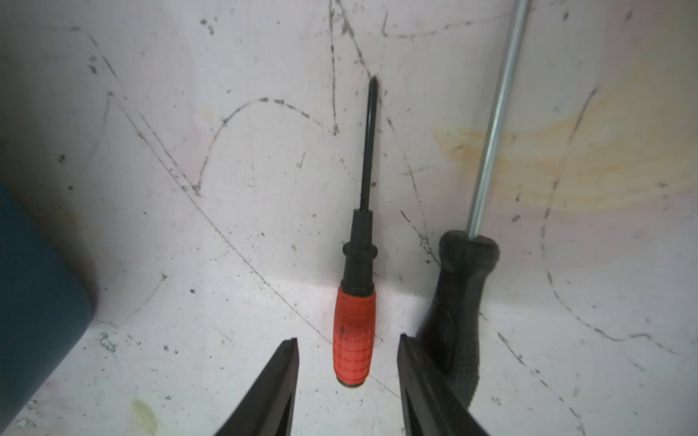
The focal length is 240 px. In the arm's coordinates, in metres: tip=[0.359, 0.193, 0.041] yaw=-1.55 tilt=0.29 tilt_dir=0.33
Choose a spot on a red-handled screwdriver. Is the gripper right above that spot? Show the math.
Red-handled screwdriver: at (355, 331)
Spot straight below the gripper: (348, 337)
Error right in the picture: about 0.003 m
Error up in the picture: about 0.003 m
Picture right, in the arm's axes = (cos(yaw), sin(yaw)) = (cos(-1.55), sin(-1.55)) = (0.021, -1.000)
Picture up, in the arm's axes = (-sin(yaw), cos(yaw)) = (1.000, 0.021)
Move = error right * picture right + error up * picture up = 0.003 * (0.021, -1.000) + 0.003 * (1.000, 0.021) = (0.003, -0.003) m
Target = tip + move = (0.359, 0.193) + (0.003, -0.003) = (0.362, 0.190) m
Length of the move = sqrt(0.003^2 + (-0.003)^2) = 0.004 m
Lined up (within 0.02 m)? 0.004 < 0.02, so yes
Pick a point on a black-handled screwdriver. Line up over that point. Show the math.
Black-handled screwdriver: at (458, 302)
Spot straight below the gripper: (348, 337)
Error right in the picture: about 0.043 m
Error up in the picture: about 0.019 m
Picture right, in the arm's axes = (cos(yaw), sin(yaw)) = (cos(-1.55), sin(-1.55)) = (0.021, -1.000)
Picture up, in the arm's axes = (-sin(yaw), cos(yaw)) = (1.000, 0.021)
Move = error right * picture right + error up * picture up = 0.043 * (0.021, -1.000) + 0.019 * (1.000, 0.021) = (0.020, -0.043) m
Target = tip + move = (0.359, 0.193) + (0.020, -0.043) = (0.379, 0.150) m
Length of the move = sqrt(0.020^2 + (-0.043)^2) = 0.047 m
Already lined up (within 0.02 m)? 0.047 >= 0.02, so no
